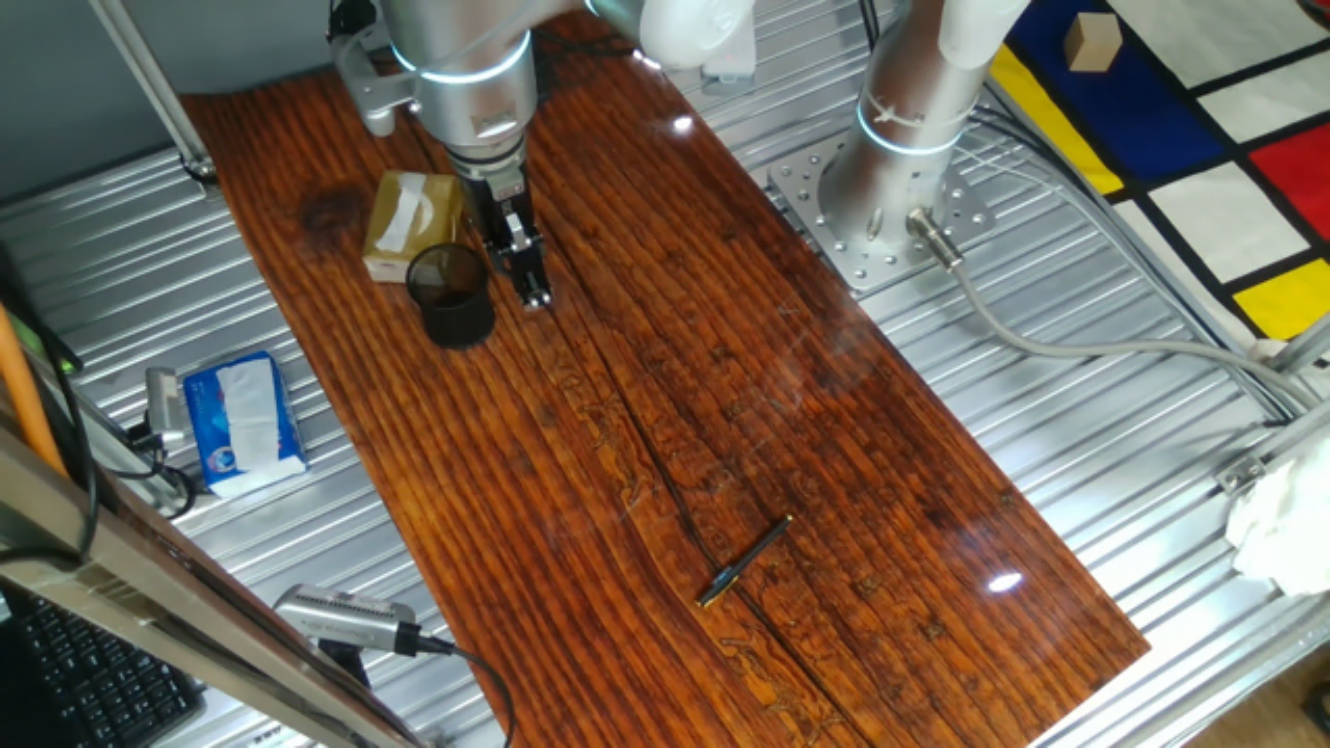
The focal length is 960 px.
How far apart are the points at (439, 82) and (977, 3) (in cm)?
50.1
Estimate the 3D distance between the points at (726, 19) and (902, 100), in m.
0.44
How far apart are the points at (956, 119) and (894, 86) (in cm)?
8.3
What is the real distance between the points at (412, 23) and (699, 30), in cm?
19.1
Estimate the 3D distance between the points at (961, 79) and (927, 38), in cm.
6.5
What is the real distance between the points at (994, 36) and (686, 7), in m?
0.46
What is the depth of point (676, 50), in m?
0.63
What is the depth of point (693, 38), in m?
0.63
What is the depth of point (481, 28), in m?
0.65
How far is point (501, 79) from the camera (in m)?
0.70
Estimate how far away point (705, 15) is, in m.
0.62
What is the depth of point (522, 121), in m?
0.75
